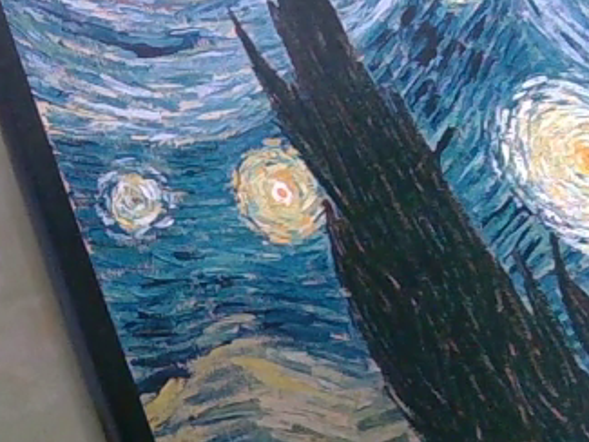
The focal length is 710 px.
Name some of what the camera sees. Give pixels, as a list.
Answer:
- painted box (403, 160)

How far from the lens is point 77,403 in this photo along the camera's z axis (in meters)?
0.163

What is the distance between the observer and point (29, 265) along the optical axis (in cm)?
17.0

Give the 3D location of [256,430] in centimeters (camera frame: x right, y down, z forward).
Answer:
(-0.5, 2.6, 8.8)

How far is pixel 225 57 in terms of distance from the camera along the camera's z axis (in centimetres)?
10.6

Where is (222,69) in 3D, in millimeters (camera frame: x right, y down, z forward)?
(-11, -22, 105)

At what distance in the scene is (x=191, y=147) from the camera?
99 millimetres

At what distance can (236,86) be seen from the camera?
0.105m

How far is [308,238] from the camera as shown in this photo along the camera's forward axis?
0.325 ft

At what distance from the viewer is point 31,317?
6.54 inches

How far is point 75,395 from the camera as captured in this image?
163 millimetres
